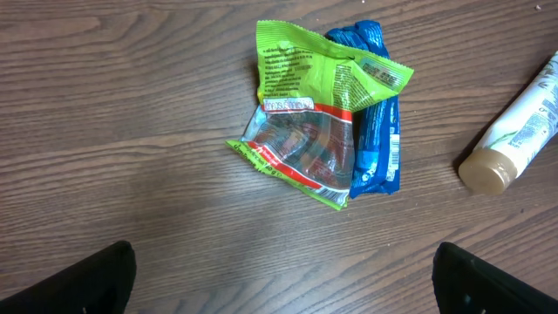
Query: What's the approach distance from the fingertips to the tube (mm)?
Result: Approx. 221 mm
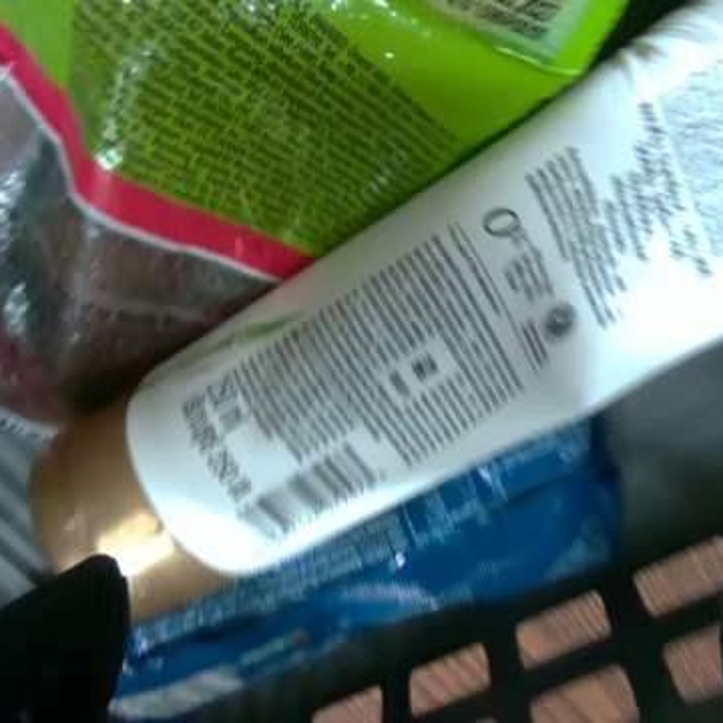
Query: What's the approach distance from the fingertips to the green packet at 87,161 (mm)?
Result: Approx. 35 mm
